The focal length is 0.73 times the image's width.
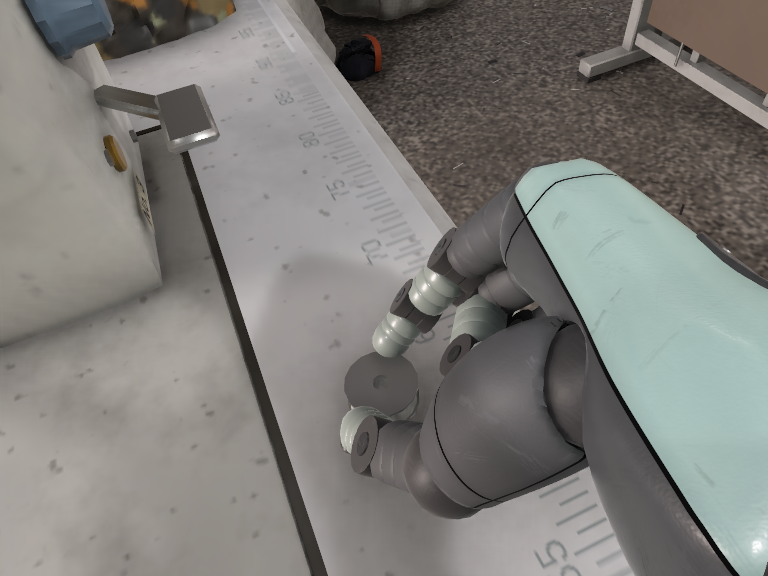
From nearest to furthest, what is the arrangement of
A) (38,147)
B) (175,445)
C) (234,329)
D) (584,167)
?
(584,167)
(38,147)
(175,445)
(234,329)

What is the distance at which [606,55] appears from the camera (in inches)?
64.85

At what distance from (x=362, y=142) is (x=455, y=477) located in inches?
9.48

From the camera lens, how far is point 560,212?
11.5cm

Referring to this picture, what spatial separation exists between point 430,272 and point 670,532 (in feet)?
0.389

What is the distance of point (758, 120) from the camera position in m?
1.355

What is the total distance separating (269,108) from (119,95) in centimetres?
12.0

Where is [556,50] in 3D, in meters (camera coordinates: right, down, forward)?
(0.550, -0.757, 1.793)

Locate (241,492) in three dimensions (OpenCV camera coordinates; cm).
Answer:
(-5.0, 7.2, 19.8)

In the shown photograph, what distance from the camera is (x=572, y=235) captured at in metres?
0.108

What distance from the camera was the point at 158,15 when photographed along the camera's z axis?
1.335ft

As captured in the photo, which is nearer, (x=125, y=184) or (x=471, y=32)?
(x=125, y=184)

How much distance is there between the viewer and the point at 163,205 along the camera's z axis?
301 millimetres

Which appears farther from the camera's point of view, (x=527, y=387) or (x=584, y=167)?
(x=584, y=167)

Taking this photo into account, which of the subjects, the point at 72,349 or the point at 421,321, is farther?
the point at 72,349

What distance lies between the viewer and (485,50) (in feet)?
6.014

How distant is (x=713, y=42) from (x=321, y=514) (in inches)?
62.60

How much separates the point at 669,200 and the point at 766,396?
1.425 m

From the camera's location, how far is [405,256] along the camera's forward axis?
0.262 m

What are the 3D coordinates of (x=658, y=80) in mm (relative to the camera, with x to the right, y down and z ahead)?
(800, -605, 1638)

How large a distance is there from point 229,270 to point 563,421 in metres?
0.203

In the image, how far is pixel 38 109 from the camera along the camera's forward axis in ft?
0.593

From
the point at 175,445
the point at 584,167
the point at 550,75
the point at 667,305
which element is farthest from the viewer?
the point at 550,75
